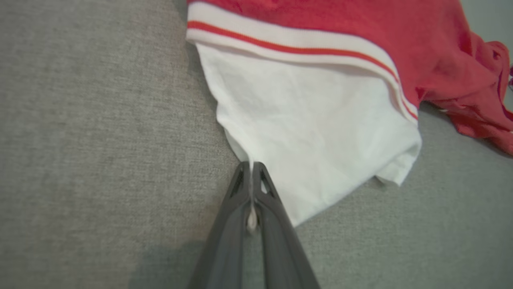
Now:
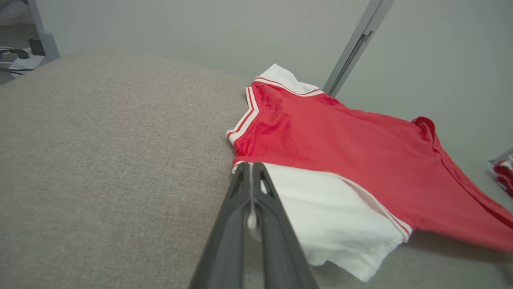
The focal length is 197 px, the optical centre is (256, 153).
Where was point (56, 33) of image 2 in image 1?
out of view
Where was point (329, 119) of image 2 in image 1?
out of view
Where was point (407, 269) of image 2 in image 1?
[420, 162]
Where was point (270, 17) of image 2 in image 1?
out of view
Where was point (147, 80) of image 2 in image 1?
out of view
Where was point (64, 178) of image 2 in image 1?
out of view
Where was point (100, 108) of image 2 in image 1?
out of view
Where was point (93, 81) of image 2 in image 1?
out of view
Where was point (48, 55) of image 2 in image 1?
out of view
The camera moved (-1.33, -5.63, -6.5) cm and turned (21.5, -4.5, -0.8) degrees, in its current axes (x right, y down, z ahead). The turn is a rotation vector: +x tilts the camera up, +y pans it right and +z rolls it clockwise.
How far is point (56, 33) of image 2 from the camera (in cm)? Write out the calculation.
Match in image 1: out of view, so can't triangulate
Depth by eye ≈ 61.2 cm
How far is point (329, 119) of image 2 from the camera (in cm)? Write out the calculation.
Match in image 1: out of view, so can't triangulate
Depth by eye ≈ 31.2 cm
